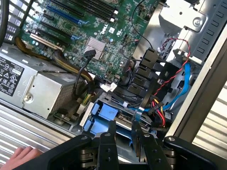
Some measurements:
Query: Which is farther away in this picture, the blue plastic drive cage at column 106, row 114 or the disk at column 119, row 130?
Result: disk
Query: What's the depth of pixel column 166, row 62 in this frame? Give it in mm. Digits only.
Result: 280
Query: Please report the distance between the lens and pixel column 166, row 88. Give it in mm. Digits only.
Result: 281
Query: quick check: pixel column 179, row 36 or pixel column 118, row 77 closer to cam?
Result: pixel column 179, row 36
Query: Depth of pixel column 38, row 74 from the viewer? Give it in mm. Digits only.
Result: 219
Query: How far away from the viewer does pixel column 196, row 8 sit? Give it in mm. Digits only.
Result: 272
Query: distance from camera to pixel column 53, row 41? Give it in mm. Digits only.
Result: 355
